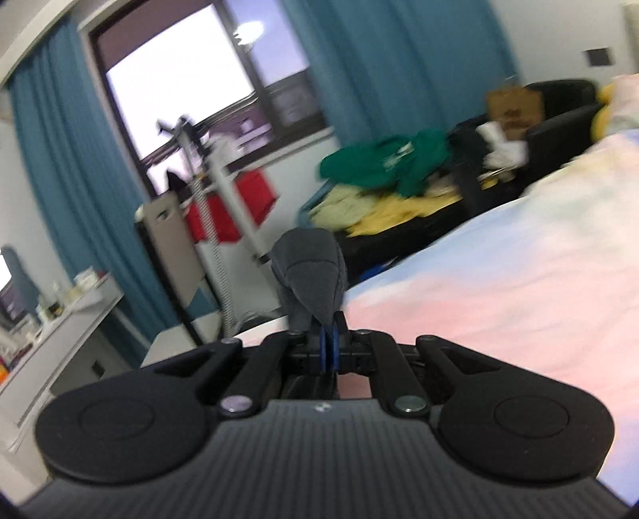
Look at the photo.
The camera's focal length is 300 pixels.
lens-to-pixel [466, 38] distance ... 1.18 m.
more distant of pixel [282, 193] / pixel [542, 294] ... Pixel [282, 193].
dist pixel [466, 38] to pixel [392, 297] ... 1.64 m.
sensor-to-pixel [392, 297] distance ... 0.37 m.
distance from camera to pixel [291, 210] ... 1.62 m.
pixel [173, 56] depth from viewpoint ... 1.35 m.
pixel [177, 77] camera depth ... 1.41 m.
